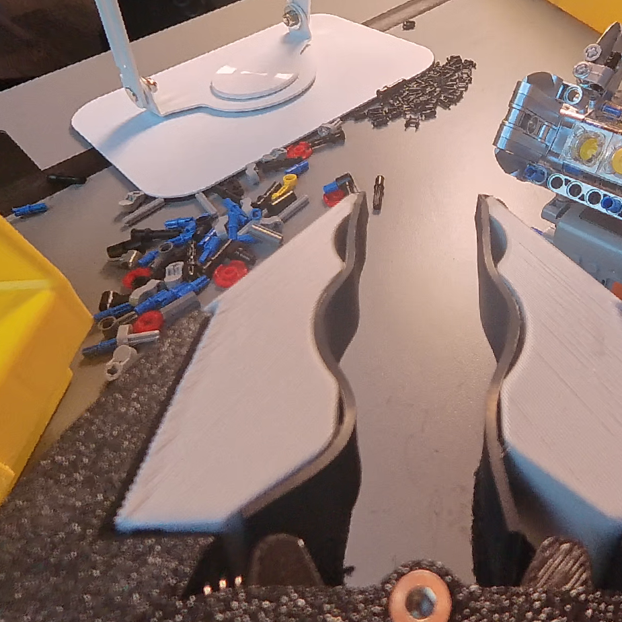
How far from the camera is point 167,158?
352mm

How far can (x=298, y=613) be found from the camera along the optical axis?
5.6 centimetres

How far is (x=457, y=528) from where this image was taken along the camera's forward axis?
0.571 ft

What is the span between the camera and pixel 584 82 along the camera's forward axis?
0.192 meters

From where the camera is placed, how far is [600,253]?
0.194m

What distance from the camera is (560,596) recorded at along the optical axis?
0.051 meters

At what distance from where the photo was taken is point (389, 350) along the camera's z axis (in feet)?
0.736

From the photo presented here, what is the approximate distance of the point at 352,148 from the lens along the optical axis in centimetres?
32.5
